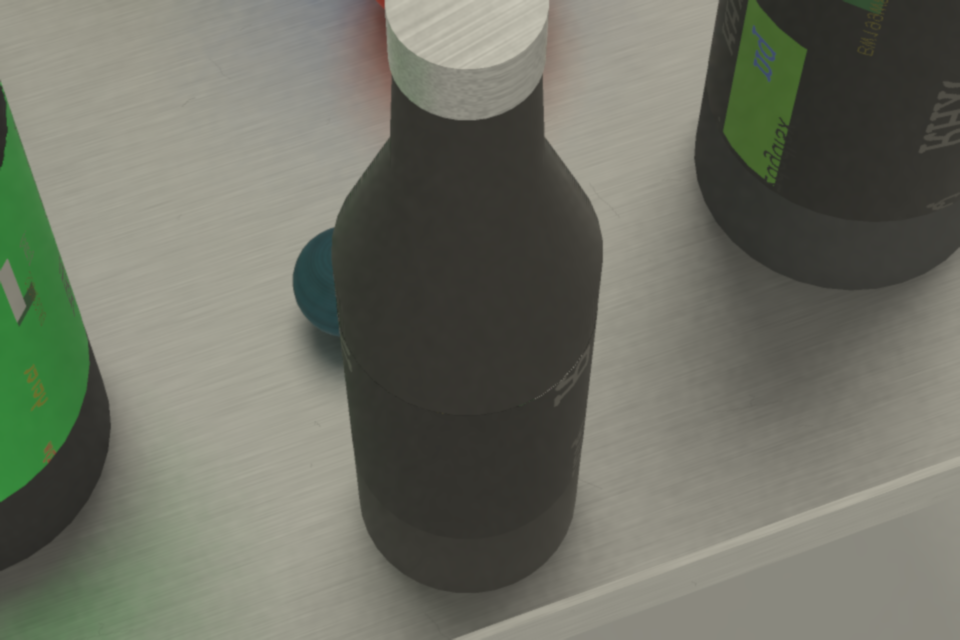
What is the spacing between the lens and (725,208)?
63.4 centimetres

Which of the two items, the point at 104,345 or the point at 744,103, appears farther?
the point at 104,345

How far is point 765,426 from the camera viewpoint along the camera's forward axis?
0.615 metres

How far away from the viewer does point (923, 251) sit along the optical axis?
623mm

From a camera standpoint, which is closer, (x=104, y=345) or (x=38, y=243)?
(x=38, y=243)

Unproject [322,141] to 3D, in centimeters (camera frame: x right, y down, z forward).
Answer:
(-4.7, -5.4, 65.8)

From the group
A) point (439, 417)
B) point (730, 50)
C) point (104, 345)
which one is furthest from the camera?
point (104, 345)

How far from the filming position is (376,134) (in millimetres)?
659

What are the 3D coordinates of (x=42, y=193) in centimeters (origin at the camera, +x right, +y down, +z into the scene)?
(-12.9, -3.7, 64.9)

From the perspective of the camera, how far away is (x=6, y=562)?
592 millimetres

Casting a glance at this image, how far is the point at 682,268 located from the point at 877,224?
63 mm

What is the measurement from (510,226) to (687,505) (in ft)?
0.596

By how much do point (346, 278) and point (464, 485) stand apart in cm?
7.5

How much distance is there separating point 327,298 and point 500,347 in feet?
0.478

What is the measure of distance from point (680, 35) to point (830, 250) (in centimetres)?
9.8

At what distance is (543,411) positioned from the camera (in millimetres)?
501

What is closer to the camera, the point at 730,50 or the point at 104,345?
the point at 730,50

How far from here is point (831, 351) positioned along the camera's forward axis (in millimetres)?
626

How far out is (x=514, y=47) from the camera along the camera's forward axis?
39.6cm

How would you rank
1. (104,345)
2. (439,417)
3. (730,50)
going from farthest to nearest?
(104,345), (730,50), (439,417)

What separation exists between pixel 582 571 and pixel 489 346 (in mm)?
147

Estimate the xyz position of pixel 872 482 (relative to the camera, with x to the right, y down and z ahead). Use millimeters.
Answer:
(109, 45, 608)

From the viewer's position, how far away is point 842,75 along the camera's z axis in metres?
0.543
